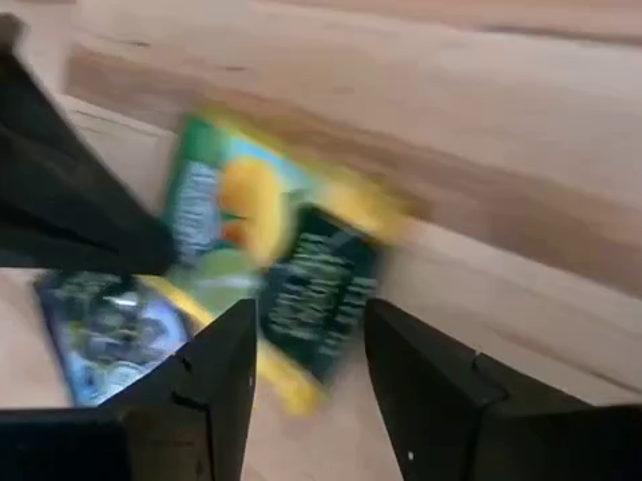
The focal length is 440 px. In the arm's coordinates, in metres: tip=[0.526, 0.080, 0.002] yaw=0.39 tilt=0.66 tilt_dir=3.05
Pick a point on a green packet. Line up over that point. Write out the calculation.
Green packet: pixel (285, 226)
Going straight down, the gripper lands at: (317, 314)
Gap right in the image ≈ -0.010 m
Gap up in the image ≈ 0.021 m
Image right, in the arm's axes = (cos(yaw), sin(yaw)) = (cos(0.39), sin(0.39)) = (0.925, 0.380)
Image up, in the arm's axes = (-sin(yaw), cos(yaw)) = (-0.380, 0.925)
Move = gap right · image right + gap up · image up = -0.010 · (0.925, 0.380) + 0.021 · (-0.380, 0.925) = (-0.017, 0.016) m
New position = tip + move = (0.526, 0.080) + (-0.017, 0.016) = (0.509, 0.096) m
Distance to move = √((-0.017)² + 0.016²) = 0.023 m
Lined up before the move (within 0.02 m)? 0.023 ≥ 0.02, so no
